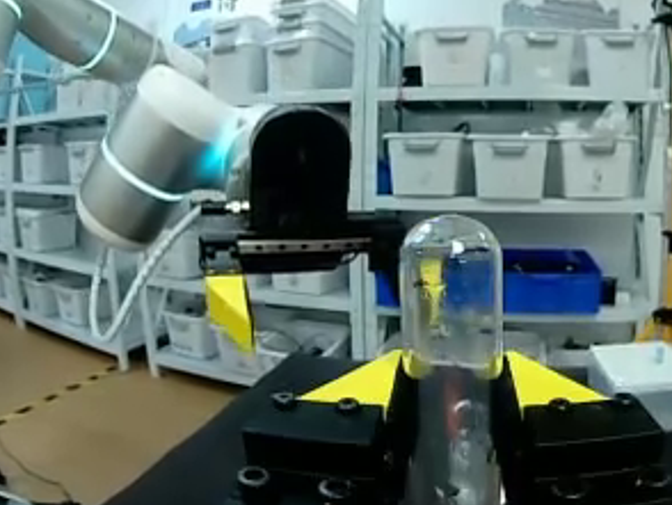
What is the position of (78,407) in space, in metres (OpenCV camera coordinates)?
(-1.240, 0.748, 1.956)

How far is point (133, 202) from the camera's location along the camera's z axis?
16.69 inches

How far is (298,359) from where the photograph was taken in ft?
2.41

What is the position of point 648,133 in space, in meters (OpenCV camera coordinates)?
(1.319, -0.489, 1.701)

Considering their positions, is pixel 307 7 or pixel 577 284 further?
pixel 307 7

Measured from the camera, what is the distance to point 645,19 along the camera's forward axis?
1786 millimetres

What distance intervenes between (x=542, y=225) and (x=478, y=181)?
0.71 metres

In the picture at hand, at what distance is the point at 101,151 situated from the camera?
0.42 metres

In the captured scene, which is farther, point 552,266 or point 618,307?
point 552,266

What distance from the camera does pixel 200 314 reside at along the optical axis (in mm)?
2342

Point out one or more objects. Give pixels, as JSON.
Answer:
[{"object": "clear test tube", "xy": [449, 286]}]

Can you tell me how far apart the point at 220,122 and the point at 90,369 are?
2466mm

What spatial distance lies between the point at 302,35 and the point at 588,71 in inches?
45.64

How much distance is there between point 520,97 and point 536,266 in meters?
0.79

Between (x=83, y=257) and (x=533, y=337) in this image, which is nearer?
(x=533, y=337)

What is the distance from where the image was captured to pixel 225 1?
8.432 feet

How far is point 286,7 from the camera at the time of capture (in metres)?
1.88

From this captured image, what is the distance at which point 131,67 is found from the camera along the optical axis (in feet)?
2.15
